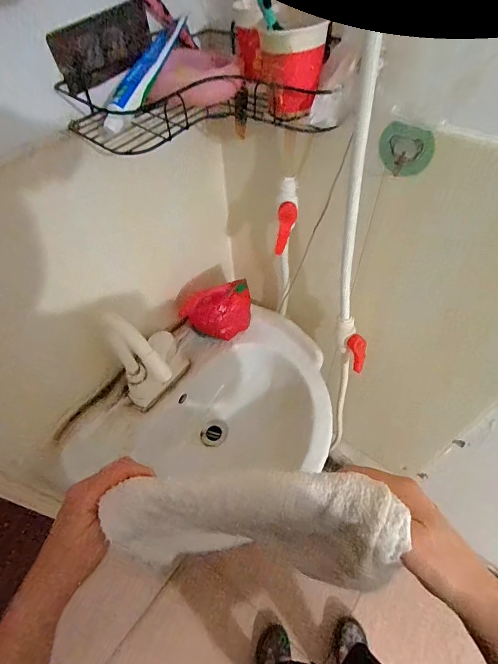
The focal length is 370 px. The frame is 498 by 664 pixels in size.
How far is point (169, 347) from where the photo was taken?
675mm

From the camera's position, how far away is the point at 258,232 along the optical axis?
736 mm

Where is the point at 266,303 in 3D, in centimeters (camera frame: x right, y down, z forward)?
(3.9, -6.3, 82.1)

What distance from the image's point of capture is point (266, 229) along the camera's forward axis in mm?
723

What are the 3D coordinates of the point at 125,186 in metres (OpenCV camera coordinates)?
(-0.185, -0.218, 0.551)

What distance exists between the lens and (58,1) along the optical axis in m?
0.38

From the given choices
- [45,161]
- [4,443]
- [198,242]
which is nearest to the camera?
[45,161]

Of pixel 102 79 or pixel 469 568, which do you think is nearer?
pixel 469 568

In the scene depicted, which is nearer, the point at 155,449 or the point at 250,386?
the point at 155,449

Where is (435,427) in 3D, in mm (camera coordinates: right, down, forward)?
(460, 235, 907)

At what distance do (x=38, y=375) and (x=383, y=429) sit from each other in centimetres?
85.1

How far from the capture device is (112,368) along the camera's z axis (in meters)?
0.68

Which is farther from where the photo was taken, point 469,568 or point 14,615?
point 14,615

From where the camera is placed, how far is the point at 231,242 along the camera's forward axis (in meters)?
0.78

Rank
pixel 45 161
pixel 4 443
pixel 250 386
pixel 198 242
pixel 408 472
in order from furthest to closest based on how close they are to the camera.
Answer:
pixel 408 472
pixel 250 386
pixel 198 242
pixel 4 443
pixel 45 161

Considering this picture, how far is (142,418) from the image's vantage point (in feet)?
2.38

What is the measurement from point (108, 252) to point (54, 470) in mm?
400

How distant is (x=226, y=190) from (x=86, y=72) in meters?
0.32

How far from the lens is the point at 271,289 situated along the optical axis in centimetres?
79.5

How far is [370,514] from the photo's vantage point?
275 millimetres

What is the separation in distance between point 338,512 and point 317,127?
37.5cm

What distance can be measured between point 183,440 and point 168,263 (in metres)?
0.38

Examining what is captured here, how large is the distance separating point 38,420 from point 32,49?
0.53 metres
